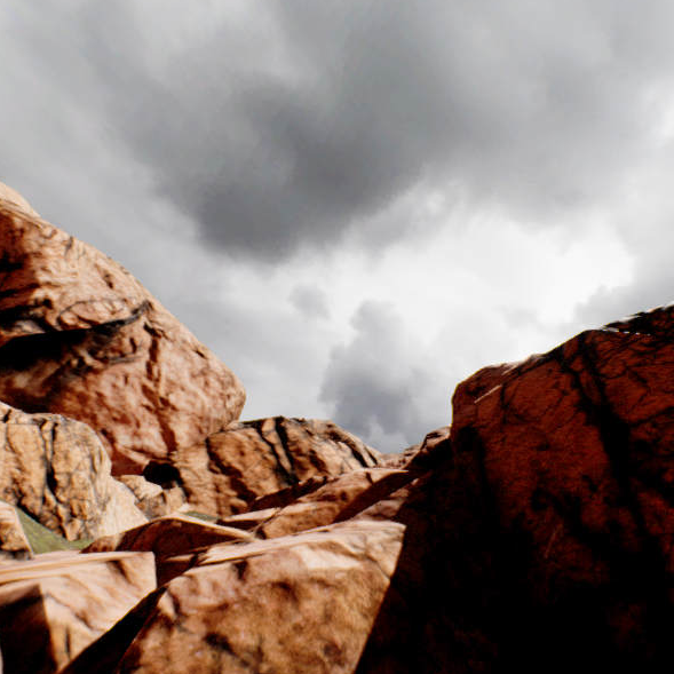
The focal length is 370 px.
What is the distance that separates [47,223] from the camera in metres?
28.8

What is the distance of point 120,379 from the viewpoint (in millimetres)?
31234

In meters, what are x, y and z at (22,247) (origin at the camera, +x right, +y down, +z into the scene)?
(-22.34, -6.32, 25.76)

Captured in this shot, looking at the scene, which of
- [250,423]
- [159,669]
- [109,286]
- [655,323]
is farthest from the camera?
[250,423]

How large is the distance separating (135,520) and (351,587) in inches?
780

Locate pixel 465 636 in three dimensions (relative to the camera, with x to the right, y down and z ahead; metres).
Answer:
(2.73, 6.40, 7.92)

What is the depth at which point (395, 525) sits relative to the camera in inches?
377

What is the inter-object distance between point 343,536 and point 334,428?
37876 millimetres

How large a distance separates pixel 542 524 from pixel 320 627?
280 inches

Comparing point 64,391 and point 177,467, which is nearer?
point 64,391

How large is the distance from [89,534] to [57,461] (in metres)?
3.80

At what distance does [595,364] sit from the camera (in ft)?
40.2

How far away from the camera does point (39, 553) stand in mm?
13567

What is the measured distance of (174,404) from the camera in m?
34.0

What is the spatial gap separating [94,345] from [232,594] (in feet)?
101

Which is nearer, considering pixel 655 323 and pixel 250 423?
pixel 655 323

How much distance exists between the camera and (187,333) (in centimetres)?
3804

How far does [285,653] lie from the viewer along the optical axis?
5633mm

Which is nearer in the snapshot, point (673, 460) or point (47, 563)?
point (673, 460)

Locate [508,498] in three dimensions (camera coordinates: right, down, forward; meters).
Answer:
(5.23, 4.93, 11.27)

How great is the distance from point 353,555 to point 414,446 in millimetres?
47060

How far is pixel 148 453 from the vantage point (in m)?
31.2

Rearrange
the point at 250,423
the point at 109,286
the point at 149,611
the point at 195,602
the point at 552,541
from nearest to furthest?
the point at 195,602 < the point at 149,611 < the point at 552,541 < the point at 109,286 < the point at 250,423
